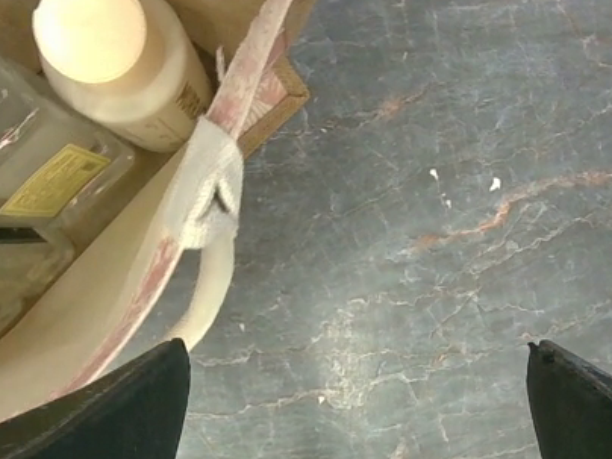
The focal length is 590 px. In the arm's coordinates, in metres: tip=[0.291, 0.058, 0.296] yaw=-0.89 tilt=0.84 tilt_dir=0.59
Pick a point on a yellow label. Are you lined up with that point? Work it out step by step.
Yellow label: pixel (55, 179)
Where the gripper would land if lowered vertically: (318, 294)
Error right in the picture ≈ -0.143 m
Error up in the picture ≈ 0.068 m
Picture right, in the arm's axes = (cos(yaw), sin(yaw)) = (cos(-0.89), sin(-0.89)) = (0.629, -0.777)
Picture up, in the arm's axes = (-sin(yaw), cos(yaw)) = (0.777, 0.629)
Move = error right * picture right + error up * picture up = -0.143 * (0.629, -0.777) + 0.068 * (0.777, 0.629) = (-0.037, 0.154) m
Target = tip + move = (0.291, 0.058) + (-0.037, 0.154) = (0.254, 0.212) m
Length of the move = sqrt((-0.037)^2 + 0.154^2) = 0.158 m
Lined up (within 0.02 m)? 0.158 >= 0.02, so no
